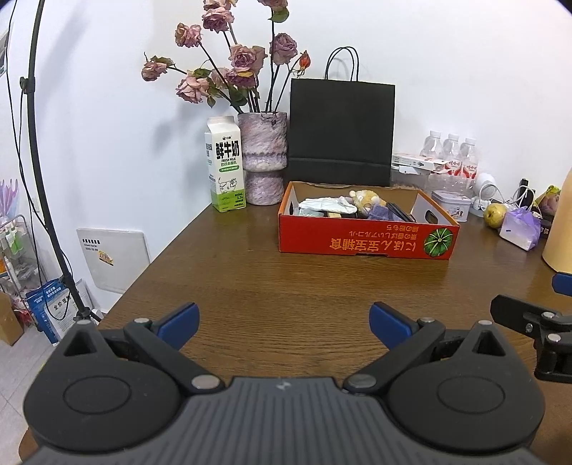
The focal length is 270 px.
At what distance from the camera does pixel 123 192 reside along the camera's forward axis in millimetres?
850

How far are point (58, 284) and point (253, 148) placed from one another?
1229 millimetres

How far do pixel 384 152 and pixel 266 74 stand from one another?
1.258 ft

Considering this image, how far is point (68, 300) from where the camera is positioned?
97.2cm

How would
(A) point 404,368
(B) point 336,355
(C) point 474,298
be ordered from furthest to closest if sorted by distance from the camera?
(C) point 474,298, (B) point 336,355, (A) point 404,368

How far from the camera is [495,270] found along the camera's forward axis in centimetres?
39.2

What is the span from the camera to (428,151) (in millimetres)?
654

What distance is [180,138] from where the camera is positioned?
2.447 feet

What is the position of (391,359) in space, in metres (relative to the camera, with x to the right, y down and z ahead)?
(0.032, 0.036, 0.069)

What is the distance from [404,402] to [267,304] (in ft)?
0.999

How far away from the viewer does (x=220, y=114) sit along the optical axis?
2.304 feet

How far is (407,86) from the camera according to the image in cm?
59.9

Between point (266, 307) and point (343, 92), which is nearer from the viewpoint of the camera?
point (266, 307)

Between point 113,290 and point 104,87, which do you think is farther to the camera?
point 113,290

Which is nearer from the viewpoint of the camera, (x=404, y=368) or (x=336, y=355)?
(x=404, y=368)

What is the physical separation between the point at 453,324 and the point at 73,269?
155.3cm

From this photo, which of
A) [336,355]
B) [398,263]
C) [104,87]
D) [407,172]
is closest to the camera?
[336,355]

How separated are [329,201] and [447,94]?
20.37 inches

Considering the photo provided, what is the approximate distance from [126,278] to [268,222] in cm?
82.1

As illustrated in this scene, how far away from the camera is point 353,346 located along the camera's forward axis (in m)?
0.274

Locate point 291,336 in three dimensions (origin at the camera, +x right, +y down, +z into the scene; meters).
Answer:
(0.008, 0.113, 0.292)

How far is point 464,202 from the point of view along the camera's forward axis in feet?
1.919

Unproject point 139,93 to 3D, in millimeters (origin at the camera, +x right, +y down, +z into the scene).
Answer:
(-475, -473, 687)
